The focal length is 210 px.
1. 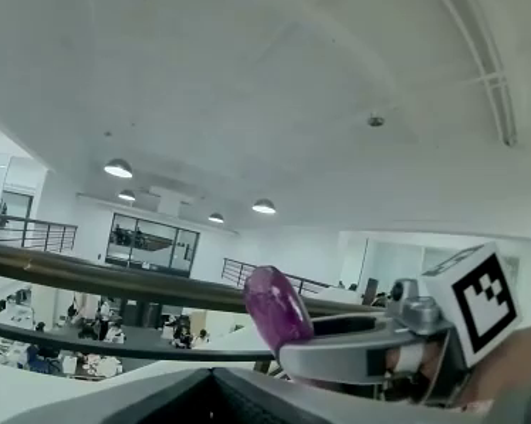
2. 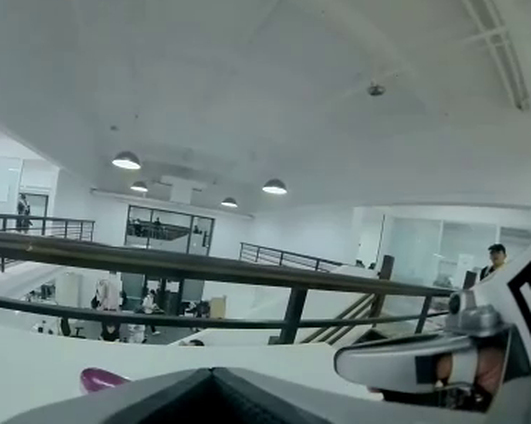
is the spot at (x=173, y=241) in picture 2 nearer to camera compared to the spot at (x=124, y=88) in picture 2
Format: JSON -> {"value": false}
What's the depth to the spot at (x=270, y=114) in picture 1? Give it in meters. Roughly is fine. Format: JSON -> {"value_m": 3.7}
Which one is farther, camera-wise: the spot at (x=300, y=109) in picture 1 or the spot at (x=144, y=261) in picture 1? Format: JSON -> {"value": "spot at (x=144, y=261) in picture 1"}
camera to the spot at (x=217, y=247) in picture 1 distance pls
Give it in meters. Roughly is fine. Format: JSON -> {"value_m": 7.7}
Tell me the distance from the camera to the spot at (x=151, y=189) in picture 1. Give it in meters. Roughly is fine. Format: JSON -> {"value_m": 6.1}
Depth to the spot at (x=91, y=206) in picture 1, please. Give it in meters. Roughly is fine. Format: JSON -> {"value_m": 5.9}
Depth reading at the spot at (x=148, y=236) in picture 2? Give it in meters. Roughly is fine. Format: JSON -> {"value_m": 6.7}
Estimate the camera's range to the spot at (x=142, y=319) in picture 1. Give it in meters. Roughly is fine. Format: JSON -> {"value_m": 6.1}
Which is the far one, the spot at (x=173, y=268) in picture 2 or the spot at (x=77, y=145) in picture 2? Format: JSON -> {"value": "spot at (x=77, y=145) in picture 2"}
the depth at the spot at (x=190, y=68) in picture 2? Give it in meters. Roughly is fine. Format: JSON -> {"value_m": 3.1}
